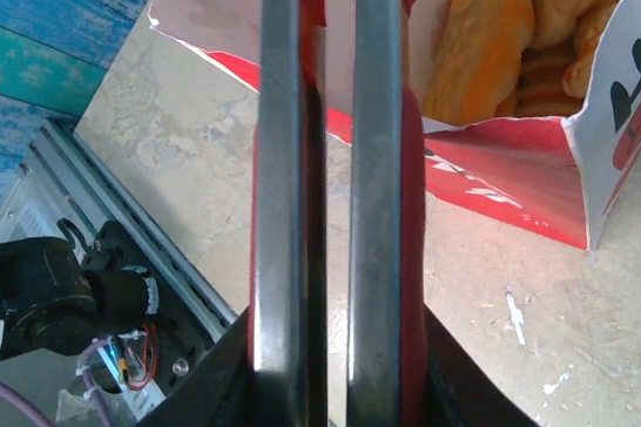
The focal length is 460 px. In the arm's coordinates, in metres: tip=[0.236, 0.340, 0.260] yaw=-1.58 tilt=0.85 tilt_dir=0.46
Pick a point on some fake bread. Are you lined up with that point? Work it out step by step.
Fake bread: at (488, 29)
Where the gripper would land if it went straight down: (336, 321)
Offset right in the image ≈ 0.018 m
Offset up in the image ≈ 0.142 m
Image right, in the arm's axes = (cos(yaw), sin(yaw)) = (cos(-1.58), sin(-1.58)) = (-0.009, -1.000)
Image up, in the arm's axes = (-sin(yaw), cos(yaw)) = (1.000, -0.009)
Move = offset right × image right + offset up × image up = 0.018 × (-0.009, -1.000) + 0.142 × (1.000, -0.009) = (0.142, -0.019) m
Target = tip + move = (0.236, 0.340) + (0.142, -0.019) = (0.378, 0.321) m
Length of the move = √(0.142² + (-0.019)²) = 0.143 m
Lined up (within 0.02 m)? 0.143 ≥ 0.02, so no
